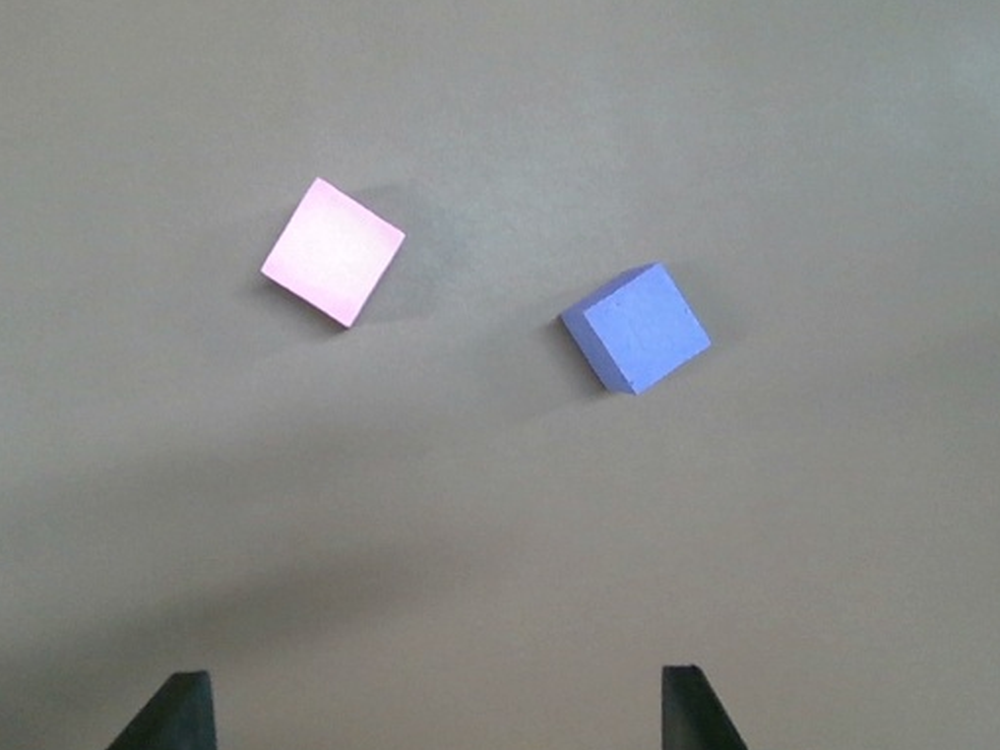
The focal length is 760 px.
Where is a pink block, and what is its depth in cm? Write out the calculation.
Position in the image: (335, 249)
Edge pixels: (304, 298), (362, 206)
Size in pixels = √((362 − 304)² + (298 − 206)²) = 109 px
Actual size ≈ 6.1 cm
Depth = focal length × actual size / size in pixels = 760 × 6.1 / 109 = 42.5 cm
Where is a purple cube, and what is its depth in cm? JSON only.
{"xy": [636, 329], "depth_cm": 46.2}
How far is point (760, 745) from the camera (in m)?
0.57
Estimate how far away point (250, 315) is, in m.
0.48
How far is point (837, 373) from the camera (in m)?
0.55
